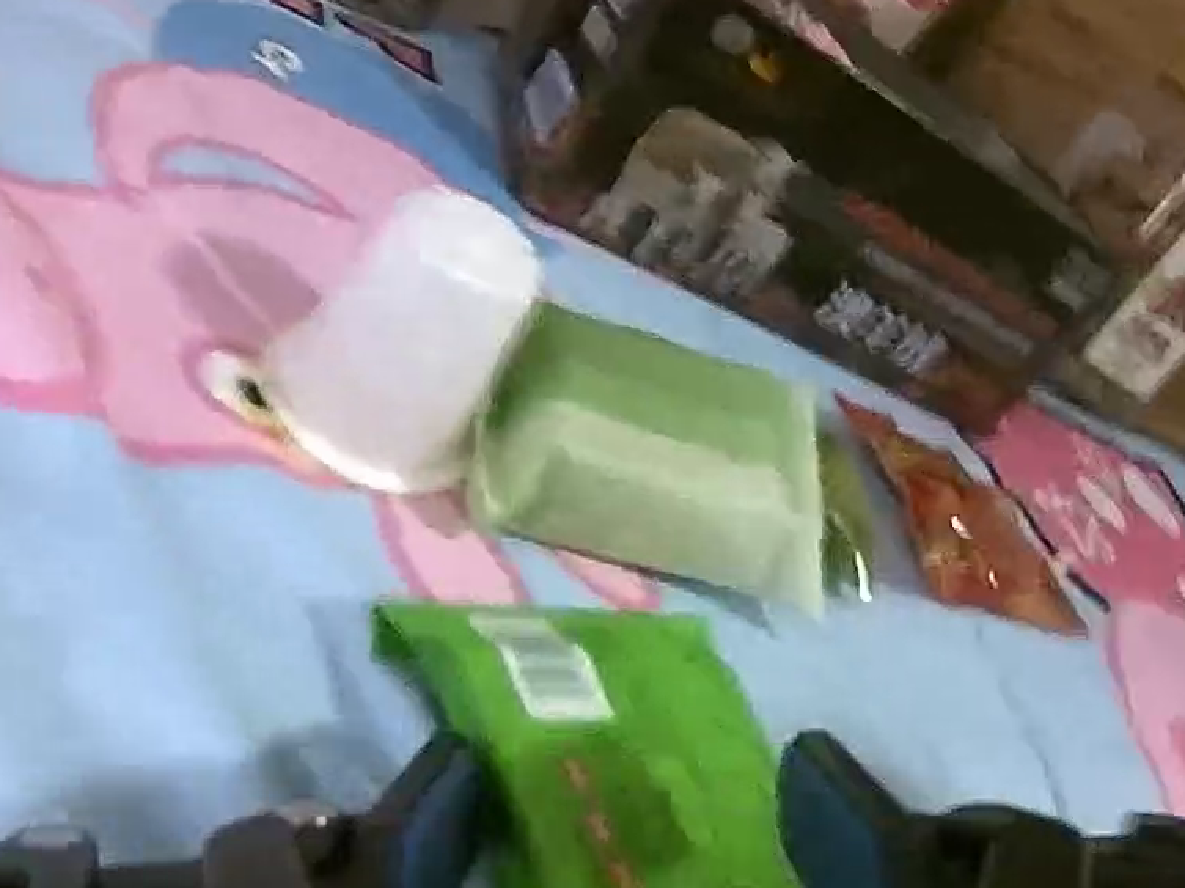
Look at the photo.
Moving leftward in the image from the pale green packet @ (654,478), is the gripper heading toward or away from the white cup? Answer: Toward
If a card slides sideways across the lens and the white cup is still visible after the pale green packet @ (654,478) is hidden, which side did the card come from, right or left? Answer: Right
